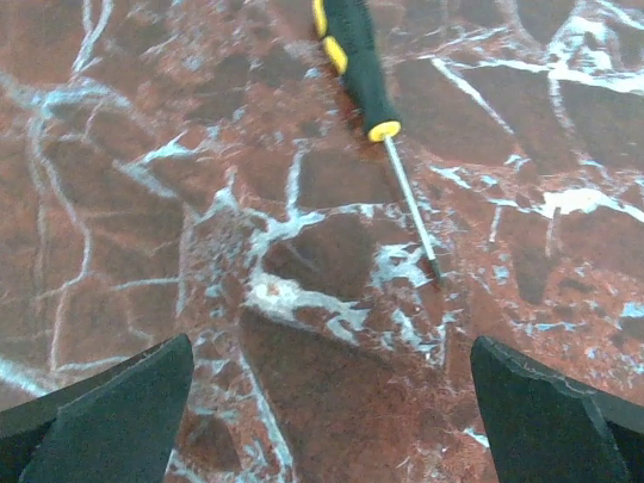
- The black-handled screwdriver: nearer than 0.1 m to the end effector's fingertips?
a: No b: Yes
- a
